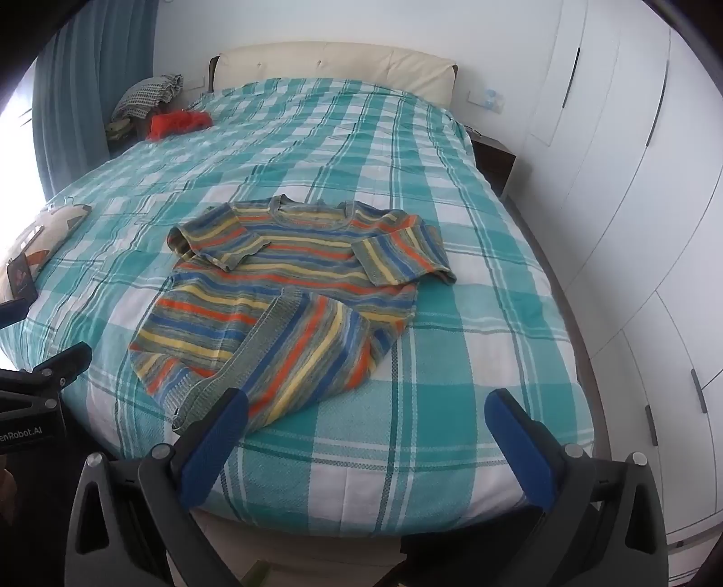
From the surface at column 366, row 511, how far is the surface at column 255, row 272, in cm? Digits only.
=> 34.9
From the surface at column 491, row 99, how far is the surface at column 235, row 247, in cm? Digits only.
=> 205.3
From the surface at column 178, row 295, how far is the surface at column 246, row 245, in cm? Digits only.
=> 14.8
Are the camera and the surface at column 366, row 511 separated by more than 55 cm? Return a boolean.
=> False
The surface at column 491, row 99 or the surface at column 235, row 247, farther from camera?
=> surface at column 491, row 99
